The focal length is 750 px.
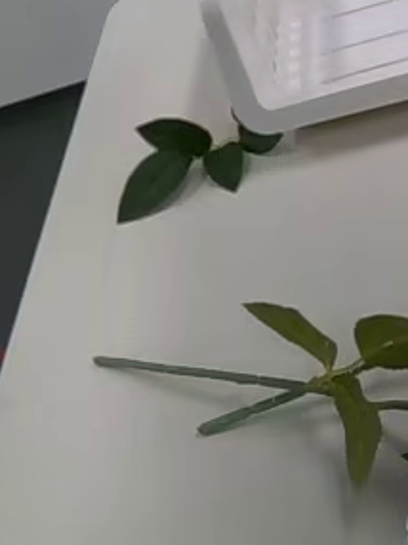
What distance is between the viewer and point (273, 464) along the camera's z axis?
1.235 feet

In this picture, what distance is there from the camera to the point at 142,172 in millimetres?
606

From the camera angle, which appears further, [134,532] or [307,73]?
[307,73]

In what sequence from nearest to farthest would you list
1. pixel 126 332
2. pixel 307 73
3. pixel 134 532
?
pixel 134 532, pixel 126 332, pixel 307 73

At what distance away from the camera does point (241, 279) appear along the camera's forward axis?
49.0cm

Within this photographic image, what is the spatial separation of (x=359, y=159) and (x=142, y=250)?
6.64 inches

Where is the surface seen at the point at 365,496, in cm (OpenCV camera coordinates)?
(7.6, 10.6, 34.2)

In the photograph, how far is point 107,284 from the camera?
21.30 inches

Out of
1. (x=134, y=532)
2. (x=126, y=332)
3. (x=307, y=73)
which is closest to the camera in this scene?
(x=134, y=532)

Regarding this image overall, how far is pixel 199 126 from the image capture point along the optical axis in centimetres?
61.6

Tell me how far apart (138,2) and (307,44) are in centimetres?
31.8

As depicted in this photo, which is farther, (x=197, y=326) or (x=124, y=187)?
(x=124, y=187)

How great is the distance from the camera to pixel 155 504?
1.271 ft

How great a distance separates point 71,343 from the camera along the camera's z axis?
1.670 ft

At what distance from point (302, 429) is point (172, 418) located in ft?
0.265

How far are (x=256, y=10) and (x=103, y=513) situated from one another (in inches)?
16.24

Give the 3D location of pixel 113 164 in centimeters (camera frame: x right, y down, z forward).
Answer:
(-7.4, -8.9, 66.0)

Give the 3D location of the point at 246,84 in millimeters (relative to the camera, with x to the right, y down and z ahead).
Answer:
(31, -129, 536)

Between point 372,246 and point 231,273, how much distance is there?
9.4 centimetres

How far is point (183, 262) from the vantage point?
527 mm

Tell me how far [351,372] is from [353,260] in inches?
4.18

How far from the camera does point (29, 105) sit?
2.696 m
